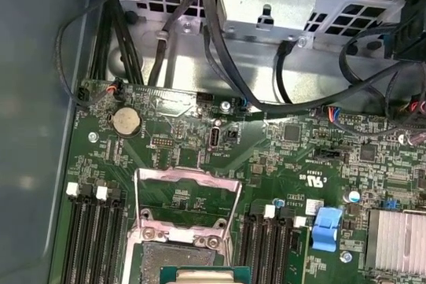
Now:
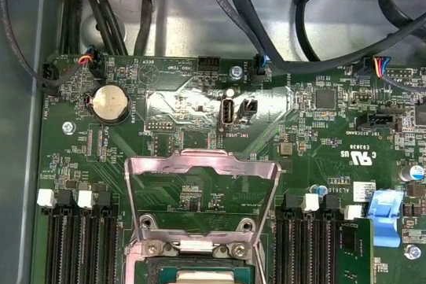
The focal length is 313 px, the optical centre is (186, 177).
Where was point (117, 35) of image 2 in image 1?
[136, 66]
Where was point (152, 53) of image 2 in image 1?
[163, 82]
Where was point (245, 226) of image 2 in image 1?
[220, 224]
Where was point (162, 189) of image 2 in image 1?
[160, 190]
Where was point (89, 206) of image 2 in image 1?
[104, 198]
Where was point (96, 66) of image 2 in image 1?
[118, 93]
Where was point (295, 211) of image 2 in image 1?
[258, 216]
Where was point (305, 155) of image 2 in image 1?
[272, 175]
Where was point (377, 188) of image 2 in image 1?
[324, 205]
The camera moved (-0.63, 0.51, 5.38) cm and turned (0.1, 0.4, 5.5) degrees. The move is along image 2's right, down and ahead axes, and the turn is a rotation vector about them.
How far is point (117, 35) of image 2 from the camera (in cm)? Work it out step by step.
Same point in image 1: (136, 66)
Lens distortion: small
Corrected for the turn = (136, 66) rotated by (-0.1, -0.4, -5.5) degrees = (123, 72)
Disparity in y = 72 - 35 = 37 px
Pixels from centre = 72 - 177 = -105 px
Depth = (focal length · move down - pixels from centre · move ahead) / disparity = (313 · 0.51 - (-105) · 5.38) / 37 = (159.63 - (-564.9)) / 37 = 724.53 / 37 = 19.6 cm
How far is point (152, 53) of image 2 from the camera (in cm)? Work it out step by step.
Same point in image 1: (163, 82)
Lens distortion: small
Corrected for the turn = (163, 82) rotated by (-0.1, -0.4, -5.5) degrees = (152, 85)
Disparity in y = 85 - 53 = 32 px
Pixels from centre = 85 - 177 = -92 px
Depth = (focal length · move down - pixels from centre · move ahead) / disparity = (313 · 0.51 - (-92) · 5.38) / 32 = (159.63 - (-494.96)) / 32 = 654.59 / 32 = 20.5 cm
